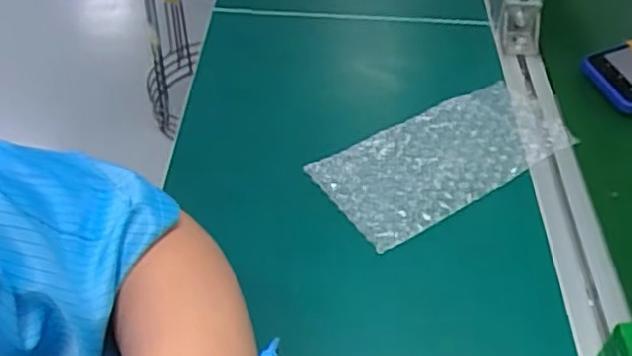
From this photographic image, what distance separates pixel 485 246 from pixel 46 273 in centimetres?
31.2

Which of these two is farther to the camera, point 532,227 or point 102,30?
point 102,30

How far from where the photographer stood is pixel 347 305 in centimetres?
46.3

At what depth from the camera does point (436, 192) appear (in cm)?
51.2

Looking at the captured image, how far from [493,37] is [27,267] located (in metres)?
0.534

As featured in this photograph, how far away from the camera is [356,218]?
1.636ft

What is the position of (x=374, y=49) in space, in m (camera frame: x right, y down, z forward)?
(0.059, -0.131, 0.666)

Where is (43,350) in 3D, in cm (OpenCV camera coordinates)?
(-12.8, 8.1, 30.8)

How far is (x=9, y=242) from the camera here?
0.890 ft

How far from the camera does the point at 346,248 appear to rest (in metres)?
0.480

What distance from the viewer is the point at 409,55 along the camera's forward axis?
66.9 centimetres

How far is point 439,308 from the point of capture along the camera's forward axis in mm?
458

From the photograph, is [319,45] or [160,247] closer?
[160,247]

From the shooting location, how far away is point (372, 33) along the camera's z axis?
2.234 feet

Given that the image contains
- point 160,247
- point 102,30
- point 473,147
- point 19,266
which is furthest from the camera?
point 102,30

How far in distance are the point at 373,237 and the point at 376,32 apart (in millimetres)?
277

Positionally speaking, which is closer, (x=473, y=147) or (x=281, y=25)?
(x=473, y=147)

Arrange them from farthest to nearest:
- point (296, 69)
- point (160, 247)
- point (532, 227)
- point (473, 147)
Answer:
point (296, 69), point (473, 147), point (532, 227), point (160, 247)

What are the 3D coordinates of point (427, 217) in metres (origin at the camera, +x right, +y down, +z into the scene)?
(0.085, 0.030, 0.497)

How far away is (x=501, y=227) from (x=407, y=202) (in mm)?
71

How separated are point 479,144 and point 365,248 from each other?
0.482ft

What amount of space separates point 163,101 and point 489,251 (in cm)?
123.6

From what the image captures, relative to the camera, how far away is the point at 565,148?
0.552m
